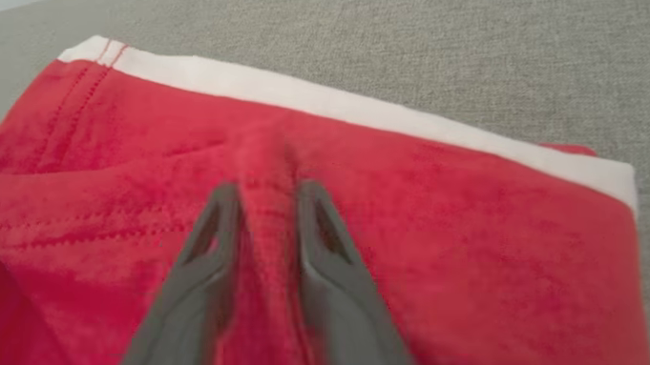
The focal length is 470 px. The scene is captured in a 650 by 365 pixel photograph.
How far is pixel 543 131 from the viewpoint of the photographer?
15.7 cm

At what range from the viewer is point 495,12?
0.196 metres

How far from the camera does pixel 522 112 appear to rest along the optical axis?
0.536 feet

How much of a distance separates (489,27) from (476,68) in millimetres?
24

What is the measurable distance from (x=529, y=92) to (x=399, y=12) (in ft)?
0.252

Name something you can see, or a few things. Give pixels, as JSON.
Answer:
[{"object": "red cloth", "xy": [437, 234]}, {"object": "white band", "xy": [342, 106]}]

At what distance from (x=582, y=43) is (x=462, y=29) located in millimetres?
44

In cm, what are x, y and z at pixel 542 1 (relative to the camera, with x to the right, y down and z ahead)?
(8.5, -7.2, 19.3)

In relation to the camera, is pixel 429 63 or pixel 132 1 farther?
pixel 132 1

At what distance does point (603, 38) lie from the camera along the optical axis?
17.2 cm

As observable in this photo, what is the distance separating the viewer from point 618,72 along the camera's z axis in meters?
0.161

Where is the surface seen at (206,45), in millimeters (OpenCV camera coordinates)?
(-63, -73, 246)

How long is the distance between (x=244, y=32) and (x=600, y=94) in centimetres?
16.3

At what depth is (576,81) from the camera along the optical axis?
0.539ft

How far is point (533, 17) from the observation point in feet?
0.619

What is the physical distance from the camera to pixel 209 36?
9.89 inches
